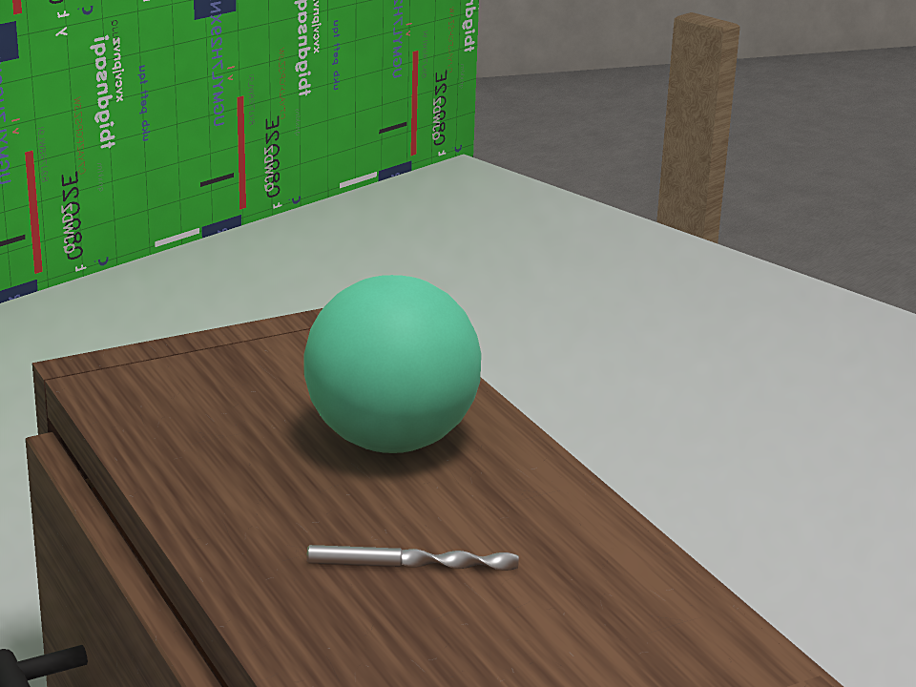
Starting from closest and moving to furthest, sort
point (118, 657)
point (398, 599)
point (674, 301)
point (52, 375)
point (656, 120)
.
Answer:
point (398, 599) → point (118, 657) → point (52, 375) → point (674, 301) → point (656, 120)

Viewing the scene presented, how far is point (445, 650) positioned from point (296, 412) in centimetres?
16.7

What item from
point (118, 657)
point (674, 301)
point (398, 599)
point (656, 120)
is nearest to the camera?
point (398, 599)

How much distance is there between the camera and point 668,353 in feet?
3.700

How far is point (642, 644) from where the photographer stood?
0.556m

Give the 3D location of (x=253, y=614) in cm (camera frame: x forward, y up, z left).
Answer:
(56.4, -8.8, 6.6)

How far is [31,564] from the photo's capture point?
2.903 feet

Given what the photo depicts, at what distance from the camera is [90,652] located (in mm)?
670

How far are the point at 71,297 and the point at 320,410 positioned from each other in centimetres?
57.5

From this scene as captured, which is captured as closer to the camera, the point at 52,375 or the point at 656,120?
the point at 52,375

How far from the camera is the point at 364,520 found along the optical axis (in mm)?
619

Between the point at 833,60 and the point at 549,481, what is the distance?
3.628 meters

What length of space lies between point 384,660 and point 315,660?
2.1cm

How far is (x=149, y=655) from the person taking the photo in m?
0.591

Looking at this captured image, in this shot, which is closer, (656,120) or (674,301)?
(674,301)

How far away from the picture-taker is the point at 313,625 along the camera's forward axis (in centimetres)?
56.0

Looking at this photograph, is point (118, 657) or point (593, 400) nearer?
point (118, 657)

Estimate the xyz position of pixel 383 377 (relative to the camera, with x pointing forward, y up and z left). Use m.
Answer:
(0.623, -0.012, 0.027)

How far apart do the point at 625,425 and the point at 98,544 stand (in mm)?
466

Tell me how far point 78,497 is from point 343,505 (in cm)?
10.9

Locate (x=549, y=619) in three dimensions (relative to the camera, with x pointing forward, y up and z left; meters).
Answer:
(0.567, -0.090, -0.030)

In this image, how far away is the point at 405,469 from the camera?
0.652 metres

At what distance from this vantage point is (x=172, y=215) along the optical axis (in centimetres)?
125.0
